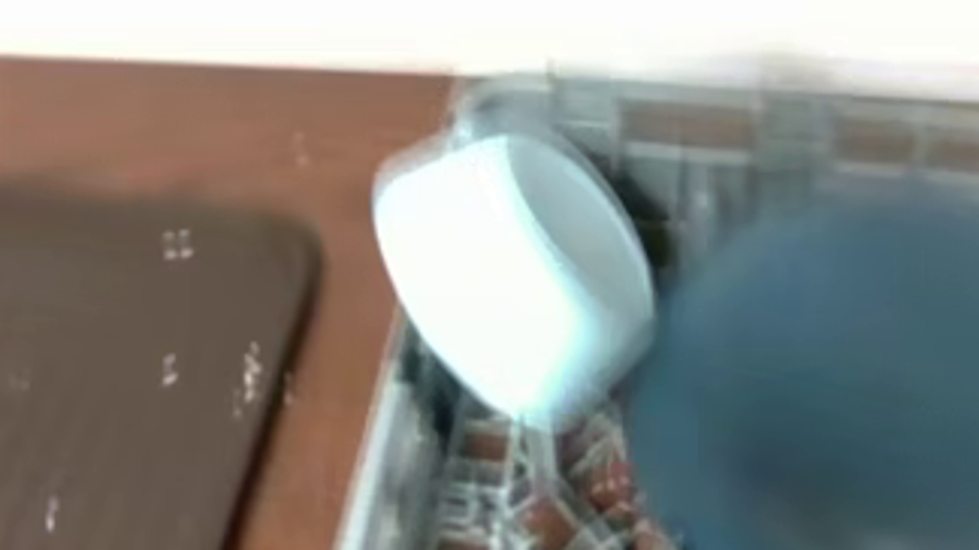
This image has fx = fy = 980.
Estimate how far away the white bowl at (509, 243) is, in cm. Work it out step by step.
Real span ~ 10.6 cm
Opposite edges: (459, 149), (589, 409)
Apparent span = sqrt((589 - 459)**2 + (409 - 149)**2) = 291 px
Distance = focal length * real span / apparent span = 980 * 10.6 / 291 = 35.7 cm
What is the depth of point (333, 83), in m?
0.592
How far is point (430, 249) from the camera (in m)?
0.339
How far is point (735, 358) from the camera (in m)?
0.354
